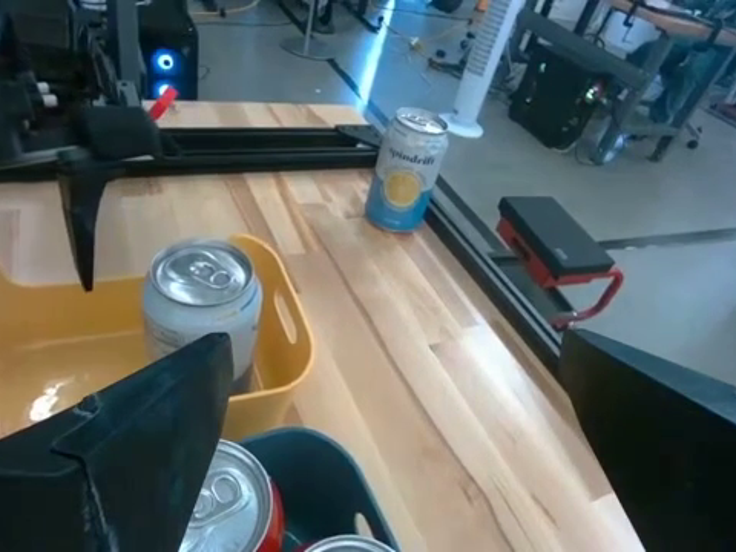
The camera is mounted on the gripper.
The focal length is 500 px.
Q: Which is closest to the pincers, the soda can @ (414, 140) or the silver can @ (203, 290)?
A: the silver can
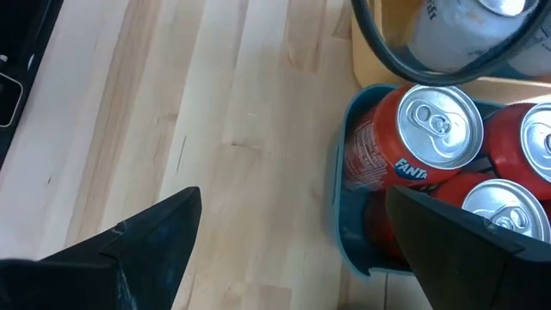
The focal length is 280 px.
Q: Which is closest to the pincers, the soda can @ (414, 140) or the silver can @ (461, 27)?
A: the soda can
